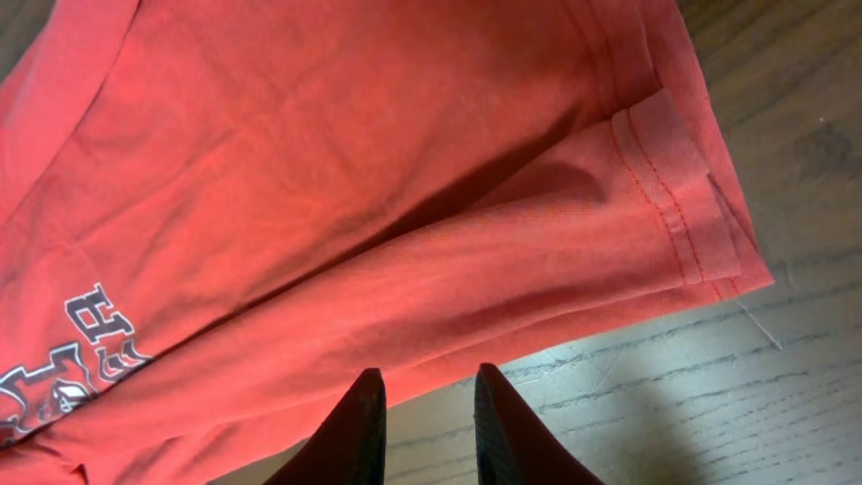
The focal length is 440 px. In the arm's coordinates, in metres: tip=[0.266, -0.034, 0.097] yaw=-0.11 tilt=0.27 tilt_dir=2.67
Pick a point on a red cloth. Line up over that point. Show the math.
Red cloth: pixel (337, 187)
Going straight down, the gripper lands at: (486, 249)
Error right in the image ≈ -0.072 m
Error up in the image ≈ 0.020 m
Image right, in the arm's axes = (cos(yaw), sin(yaw)) = (cos(-0.11), sin(-0.11)) = (0.994, -0.110)
Image up, in the arm's axes = (-sin(yaw), cos(yaw)) = (0.110, 0.994)
Move = error right × image right + error up × image up = -0.072 × (0.994, -0.110) + 0.020 × (0.110, 0.994) = (-0.069, 0.028) m
Goal = tip + move = (0.266, -0.034) + (-0.069, 0.028) = (0.197, -0.006) m
Length of the move = √((-0.069)² + 0.028²) = 0.074 m
Lined up before the move (within 0.02 m)? 0.074 ≥ 0.02, so no
